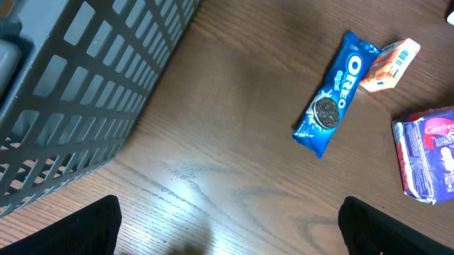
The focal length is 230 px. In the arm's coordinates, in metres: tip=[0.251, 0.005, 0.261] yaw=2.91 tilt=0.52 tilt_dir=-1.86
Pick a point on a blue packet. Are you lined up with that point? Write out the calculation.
Blue packet: at (358, 53)
Where the gripper would land: (221, 160)
Offset right in the picture ≈ 0.209 m
Offset up in the picture ≈ 0.168 m
Picture right, in the arm's axes = (cos(yaw), sin(yaw)) = (cos(2.91), sin(2.91)) = (-0.973, 0.230)
Picture up, in the arm's axes = (-sin(yaw), cos(yaw)) = (-0.230, -0.973)
Move = offset right × picture right + offset up × picture up = 0.209 × (-0.973, 0.230) + 0.168 × (-0.230, -0.973) = (-0.242, -0.115) m
Target = tip + move = (0.251, 0.005) + (-0.242, -0.115) = (0.009, -0.110) m
Distance to move = √((-0.242)² + (-0.115)²) = 0.268 m
Lined up (within 0.02 m)? 0.268 ≥ 0.02, so no
